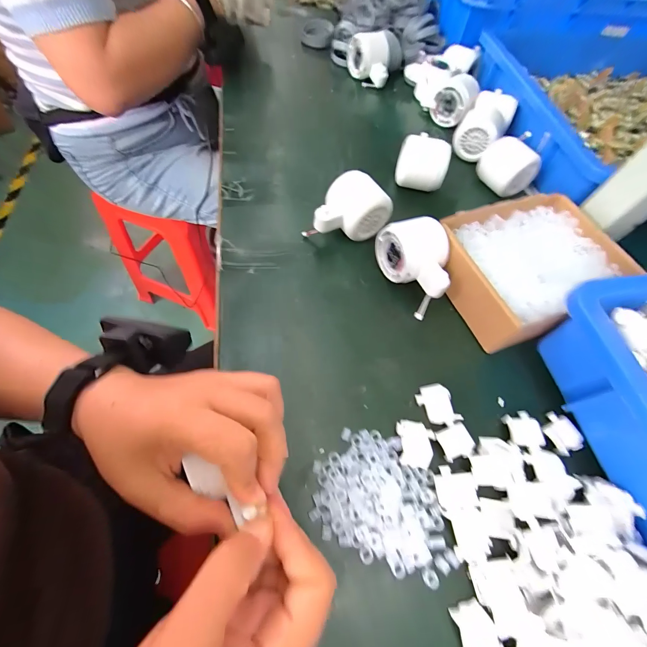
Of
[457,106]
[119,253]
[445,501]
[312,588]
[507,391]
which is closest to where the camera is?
[312,588]

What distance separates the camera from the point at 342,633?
0.198 meters

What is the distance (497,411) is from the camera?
27.9 centimetres

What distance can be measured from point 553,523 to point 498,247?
0.251 meters

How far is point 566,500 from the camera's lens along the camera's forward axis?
0.779ft

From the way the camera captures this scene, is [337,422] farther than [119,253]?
No

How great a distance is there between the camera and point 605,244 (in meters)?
0.325

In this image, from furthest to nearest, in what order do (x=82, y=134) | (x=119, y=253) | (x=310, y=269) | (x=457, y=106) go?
1. (x=119, y=253)
2. (x=82, y=134)
3. (x=457, y=106)
4. (x=310, y=269)

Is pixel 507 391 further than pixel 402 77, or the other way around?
pixel 402 77

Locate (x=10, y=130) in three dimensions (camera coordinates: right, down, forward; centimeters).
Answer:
(-133.0, -82.0, 132.7)

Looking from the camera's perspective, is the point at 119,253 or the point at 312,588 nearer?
the point at 312,588

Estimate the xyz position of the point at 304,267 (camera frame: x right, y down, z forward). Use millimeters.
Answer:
(-21, -60, 337)

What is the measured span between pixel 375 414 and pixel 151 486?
0.168 m

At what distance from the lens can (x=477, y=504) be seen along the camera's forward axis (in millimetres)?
229

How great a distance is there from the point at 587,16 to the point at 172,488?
0.891 meters

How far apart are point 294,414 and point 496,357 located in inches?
7.97

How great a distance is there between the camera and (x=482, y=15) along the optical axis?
1.671ft

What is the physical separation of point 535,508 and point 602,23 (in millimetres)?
799

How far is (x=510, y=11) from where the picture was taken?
516 mm

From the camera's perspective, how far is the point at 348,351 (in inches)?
11.75

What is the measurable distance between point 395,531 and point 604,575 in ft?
0.435

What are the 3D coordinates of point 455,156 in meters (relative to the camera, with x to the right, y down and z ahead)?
(0.196, -0.248, 0.462)

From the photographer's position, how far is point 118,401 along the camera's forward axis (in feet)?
0.631
